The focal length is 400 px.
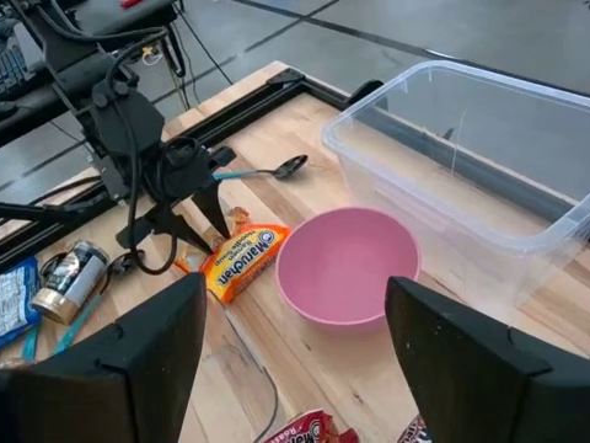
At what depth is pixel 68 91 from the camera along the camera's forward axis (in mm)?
408

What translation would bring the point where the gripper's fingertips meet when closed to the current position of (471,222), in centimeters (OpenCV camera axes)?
(13.5, -1.9, 21.4)

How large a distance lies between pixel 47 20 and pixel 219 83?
9.020ft

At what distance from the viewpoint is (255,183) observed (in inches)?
25.87

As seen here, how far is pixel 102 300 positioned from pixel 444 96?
0.539m

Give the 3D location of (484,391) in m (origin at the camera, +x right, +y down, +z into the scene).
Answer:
(0.032, 0.029, 0.070)

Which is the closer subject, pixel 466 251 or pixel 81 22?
pixel 466 251

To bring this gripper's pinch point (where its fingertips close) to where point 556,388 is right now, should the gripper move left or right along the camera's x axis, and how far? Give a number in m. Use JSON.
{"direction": "right", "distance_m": 0.034}

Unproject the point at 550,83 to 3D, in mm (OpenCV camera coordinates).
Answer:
(1289, -703, 2141)

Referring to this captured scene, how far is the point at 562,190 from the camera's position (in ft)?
1.534

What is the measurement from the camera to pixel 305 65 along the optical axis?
286.4 cm

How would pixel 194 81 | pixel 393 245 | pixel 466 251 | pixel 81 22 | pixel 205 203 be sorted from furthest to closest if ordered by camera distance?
pixel 194 81 → pixel 81 22 → pixel 205 203 → pixel 393 245 → pixel 466 251

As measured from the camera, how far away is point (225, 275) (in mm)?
495

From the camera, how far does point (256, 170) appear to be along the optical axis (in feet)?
2.218

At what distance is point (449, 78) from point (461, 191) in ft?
0.479

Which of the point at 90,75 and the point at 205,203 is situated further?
the point at 205,203

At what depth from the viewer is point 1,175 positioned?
284.8cm

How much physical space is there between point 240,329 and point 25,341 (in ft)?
1.057

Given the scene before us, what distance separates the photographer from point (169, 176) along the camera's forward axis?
431 mm

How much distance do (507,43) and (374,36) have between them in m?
0.862

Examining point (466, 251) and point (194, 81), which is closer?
point (466, 251)

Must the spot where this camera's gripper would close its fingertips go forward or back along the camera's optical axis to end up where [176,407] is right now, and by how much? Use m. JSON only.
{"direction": "back", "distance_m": 0.029}

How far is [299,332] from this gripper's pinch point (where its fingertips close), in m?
0.365

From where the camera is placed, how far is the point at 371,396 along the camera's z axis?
1.295 feet

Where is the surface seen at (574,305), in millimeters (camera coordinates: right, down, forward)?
(272, 83, 414)

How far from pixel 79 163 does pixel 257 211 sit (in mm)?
2577

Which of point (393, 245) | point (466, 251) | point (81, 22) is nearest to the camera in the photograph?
point (466, 251)
